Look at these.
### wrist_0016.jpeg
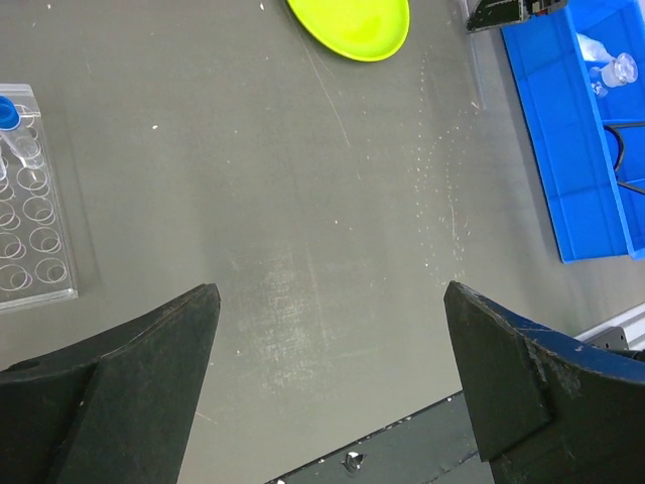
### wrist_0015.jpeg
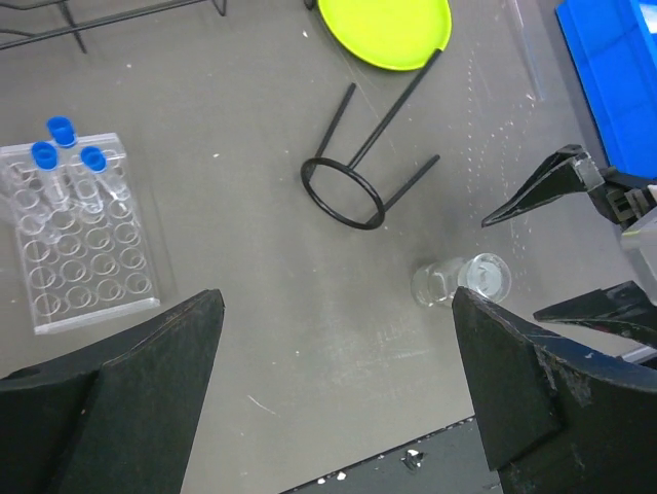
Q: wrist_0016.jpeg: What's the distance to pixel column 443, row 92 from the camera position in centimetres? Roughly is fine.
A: around 46 cm
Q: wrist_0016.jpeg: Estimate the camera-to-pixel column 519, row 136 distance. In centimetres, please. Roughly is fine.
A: around 51 cm
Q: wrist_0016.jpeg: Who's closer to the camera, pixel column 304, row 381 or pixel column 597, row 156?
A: pixel column 304, row 381
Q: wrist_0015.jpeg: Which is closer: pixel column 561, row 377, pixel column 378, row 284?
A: pixel column 561, row 377
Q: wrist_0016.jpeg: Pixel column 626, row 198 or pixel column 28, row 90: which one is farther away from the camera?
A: pixel column 626, row 198
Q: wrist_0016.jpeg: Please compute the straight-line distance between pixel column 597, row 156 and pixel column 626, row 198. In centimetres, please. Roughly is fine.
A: around 20 cm
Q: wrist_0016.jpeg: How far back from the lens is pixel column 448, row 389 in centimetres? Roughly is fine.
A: around 40 cm
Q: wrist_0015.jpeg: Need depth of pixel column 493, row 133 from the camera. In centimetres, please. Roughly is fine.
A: around 45 cm
